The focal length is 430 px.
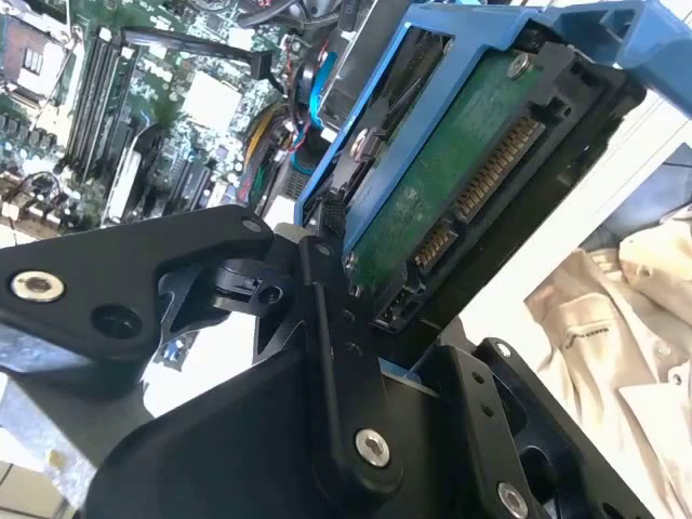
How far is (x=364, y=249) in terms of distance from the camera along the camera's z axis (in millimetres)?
127

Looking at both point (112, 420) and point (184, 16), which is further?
point (184, 16)

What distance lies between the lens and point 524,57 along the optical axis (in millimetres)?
90

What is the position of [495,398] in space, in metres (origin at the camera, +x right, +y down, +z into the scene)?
(0.032, 0.030, 0.090)

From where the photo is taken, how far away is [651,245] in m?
0.745

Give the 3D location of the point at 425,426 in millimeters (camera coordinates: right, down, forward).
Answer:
(16, 33, 84)

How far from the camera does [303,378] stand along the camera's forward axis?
79 millimetres

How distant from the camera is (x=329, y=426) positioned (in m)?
0.064

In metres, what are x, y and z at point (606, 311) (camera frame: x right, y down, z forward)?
(0.390, 0.079, 0.633)

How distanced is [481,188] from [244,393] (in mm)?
64

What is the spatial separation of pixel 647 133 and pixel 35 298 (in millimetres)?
553

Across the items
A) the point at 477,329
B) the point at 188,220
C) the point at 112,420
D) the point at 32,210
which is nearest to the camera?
the point at 112,420

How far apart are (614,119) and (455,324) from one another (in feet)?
0.200

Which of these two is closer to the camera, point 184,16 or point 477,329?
point 184,16

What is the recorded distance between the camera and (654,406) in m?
0.551

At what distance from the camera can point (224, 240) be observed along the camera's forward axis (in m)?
0.095

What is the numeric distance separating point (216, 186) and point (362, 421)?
1.362ft

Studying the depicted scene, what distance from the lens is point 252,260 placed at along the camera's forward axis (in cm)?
10.0

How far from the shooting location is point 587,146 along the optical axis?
0.081 metres

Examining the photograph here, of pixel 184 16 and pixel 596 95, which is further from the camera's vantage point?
pixel 184 16

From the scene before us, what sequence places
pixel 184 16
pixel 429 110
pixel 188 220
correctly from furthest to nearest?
1. pixel 184 16
2. pixel 429 110
3. pixel 188 220

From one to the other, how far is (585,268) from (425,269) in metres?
0.726

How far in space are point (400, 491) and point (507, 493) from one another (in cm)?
1.8
